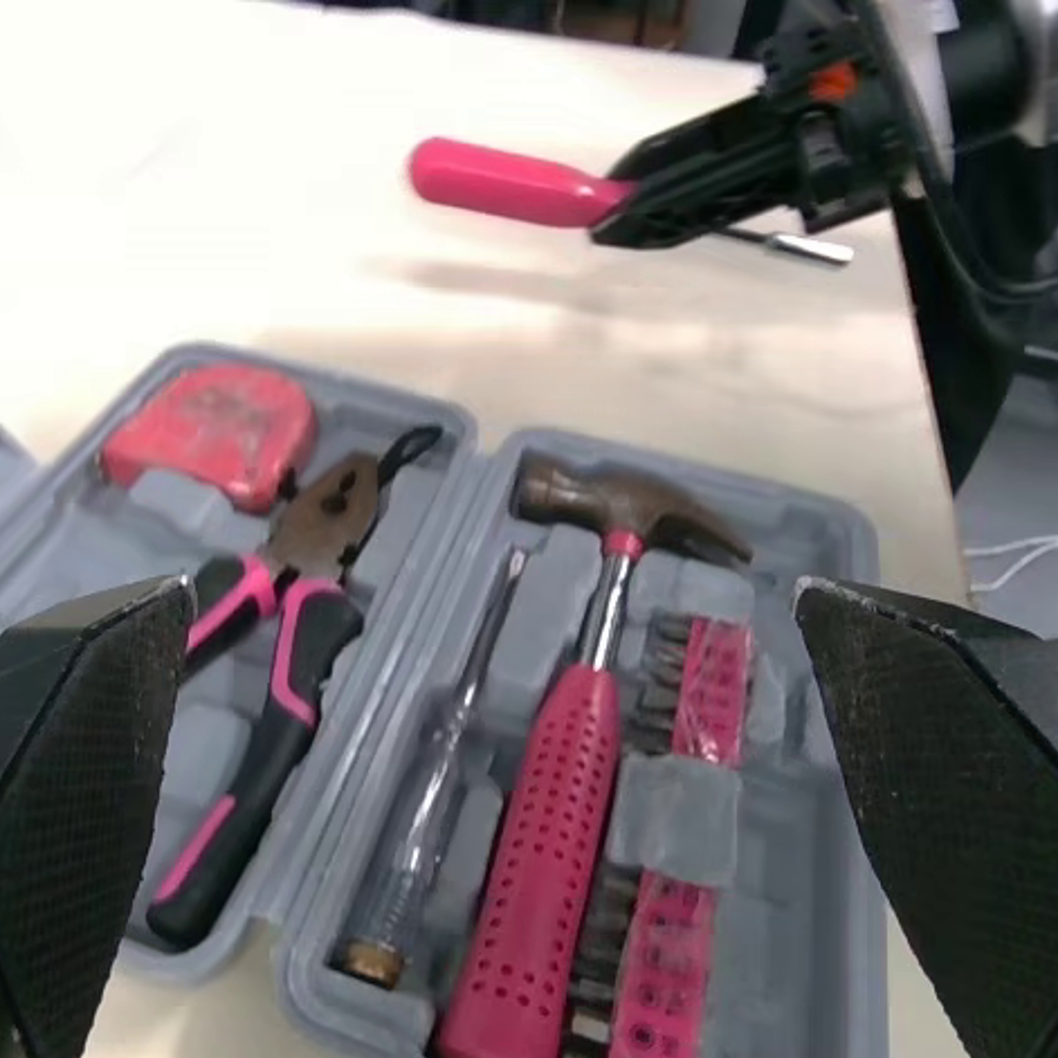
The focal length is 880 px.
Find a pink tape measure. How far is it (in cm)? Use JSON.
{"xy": [207, 430], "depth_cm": 28.5}
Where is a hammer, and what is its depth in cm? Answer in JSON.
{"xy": [582, 744], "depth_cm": 21.4}
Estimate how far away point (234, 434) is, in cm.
28.3
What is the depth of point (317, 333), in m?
0.369
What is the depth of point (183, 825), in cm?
20.2
